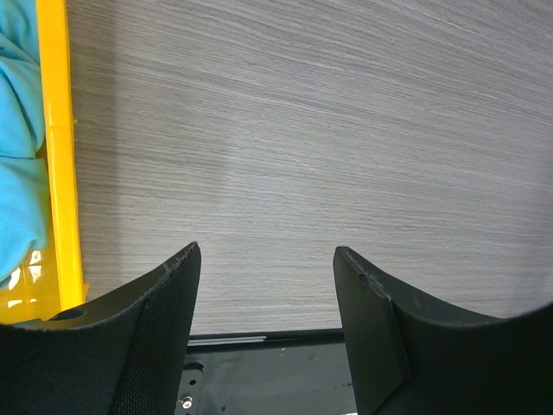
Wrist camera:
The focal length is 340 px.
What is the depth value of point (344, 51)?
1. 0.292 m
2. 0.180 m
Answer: 1
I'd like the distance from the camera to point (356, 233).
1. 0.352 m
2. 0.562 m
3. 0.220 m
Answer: 1
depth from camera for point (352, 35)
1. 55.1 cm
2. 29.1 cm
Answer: 2
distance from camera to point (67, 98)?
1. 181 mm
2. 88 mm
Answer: 1
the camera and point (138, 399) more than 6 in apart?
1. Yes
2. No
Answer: 2
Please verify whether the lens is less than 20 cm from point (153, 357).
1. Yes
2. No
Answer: 1
